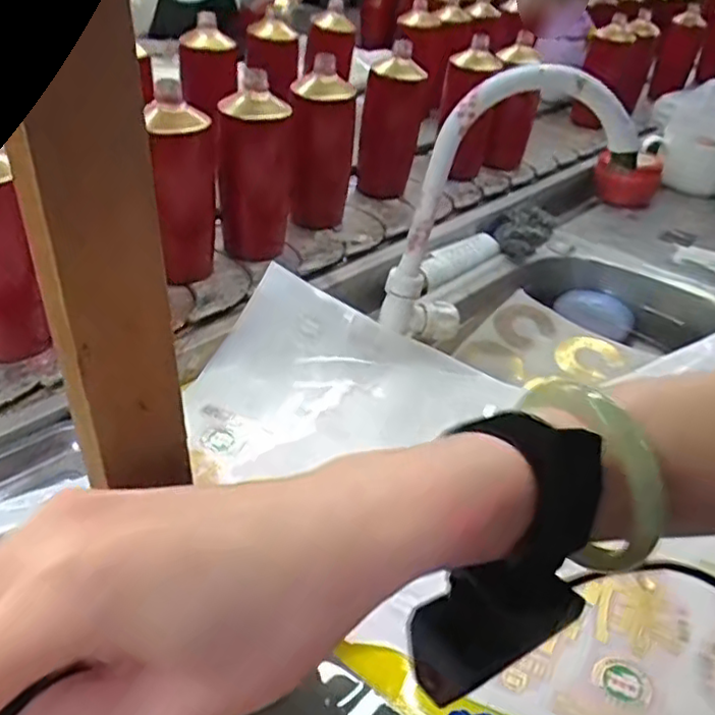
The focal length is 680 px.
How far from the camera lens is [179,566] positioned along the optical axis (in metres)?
0.169

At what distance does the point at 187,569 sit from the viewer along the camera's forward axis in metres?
0.170

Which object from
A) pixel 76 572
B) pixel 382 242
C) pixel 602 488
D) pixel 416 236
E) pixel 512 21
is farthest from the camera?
pixel 512 21

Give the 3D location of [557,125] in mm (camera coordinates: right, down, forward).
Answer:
(407, -472, 1377)

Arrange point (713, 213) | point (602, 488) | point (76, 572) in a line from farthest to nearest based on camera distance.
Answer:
point (713, 213), point (602, 488), point (76, 572)

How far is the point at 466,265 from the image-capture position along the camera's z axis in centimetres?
86.6

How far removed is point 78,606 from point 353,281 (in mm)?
603

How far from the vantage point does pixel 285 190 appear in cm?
80.8

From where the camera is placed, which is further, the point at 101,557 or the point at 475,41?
the point at 475,41

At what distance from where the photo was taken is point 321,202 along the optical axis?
873 millimetres

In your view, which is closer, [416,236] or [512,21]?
[416,236]

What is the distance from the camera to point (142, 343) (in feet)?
0.842

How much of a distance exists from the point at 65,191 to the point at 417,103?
0.842 meters

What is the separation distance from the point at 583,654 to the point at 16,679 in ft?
1.210

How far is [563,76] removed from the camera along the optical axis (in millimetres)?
573

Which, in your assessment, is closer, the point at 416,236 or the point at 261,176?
the point at 416,236

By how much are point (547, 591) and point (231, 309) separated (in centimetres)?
53.4

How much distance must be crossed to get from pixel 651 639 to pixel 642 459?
258mm

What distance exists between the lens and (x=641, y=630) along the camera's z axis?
0.437 meters

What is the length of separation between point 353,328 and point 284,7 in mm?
1139

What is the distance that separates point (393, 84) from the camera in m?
0.918

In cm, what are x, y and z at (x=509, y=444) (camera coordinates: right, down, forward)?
(5.2, 3.0, 23.0)

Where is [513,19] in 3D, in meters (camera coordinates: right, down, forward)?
(0.319, -0.688, 1.379)
